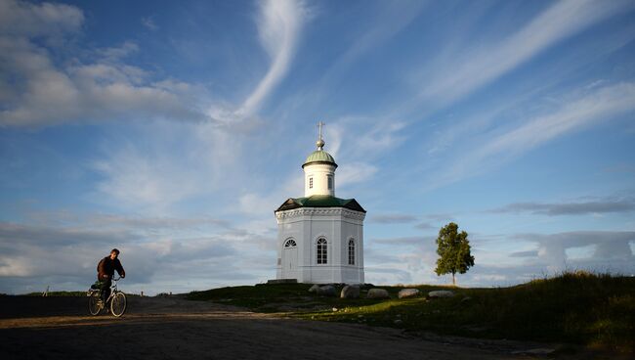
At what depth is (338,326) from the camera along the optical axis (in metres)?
15.2

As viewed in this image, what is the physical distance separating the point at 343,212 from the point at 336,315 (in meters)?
22.5

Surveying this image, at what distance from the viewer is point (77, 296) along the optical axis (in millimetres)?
23078

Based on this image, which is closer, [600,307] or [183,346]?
[183,346]

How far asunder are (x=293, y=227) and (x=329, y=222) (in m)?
3.11

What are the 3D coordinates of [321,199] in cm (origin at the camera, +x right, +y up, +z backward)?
(38, -163, -4275)

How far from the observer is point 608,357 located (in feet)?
33.6

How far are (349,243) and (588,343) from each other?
30.3m

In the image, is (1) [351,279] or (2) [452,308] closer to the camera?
(2) [452,308]

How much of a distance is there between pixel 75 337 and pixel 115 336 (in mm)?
766

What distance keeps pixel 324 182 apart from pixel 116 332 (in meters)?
34.3

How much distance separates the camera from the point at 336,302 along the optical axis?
26.1 metres

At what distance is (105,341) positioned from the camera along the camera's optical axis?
914cm

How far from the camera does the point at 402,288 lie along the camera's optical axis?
41.2m

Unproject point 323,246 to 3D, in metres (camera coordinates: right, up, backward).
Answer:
(0.52, -5.37, -40.62)

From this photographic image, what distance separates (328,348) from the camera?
10133mm

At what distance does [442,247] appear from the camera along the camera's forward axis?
46062 millimetres

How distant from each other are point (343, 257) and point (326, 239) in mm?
2007

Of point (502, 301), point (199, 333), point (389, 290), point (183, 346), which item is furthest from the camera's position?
point (389, 290)

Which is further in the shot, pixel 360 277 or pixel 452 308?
pixel 360 277

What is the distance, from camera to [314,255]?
4041 centimetres

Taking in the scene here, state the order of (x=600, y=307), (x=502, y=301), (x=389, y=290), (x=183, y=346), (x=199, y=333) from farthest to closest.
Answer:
(x=389, y=290), (x=502, y=301), (x=600, y=307), (x=199, y=333), (x=183, y=346)

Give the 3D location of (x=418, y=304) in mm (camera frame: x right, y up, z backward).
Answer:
(4127, -5084, -20375)
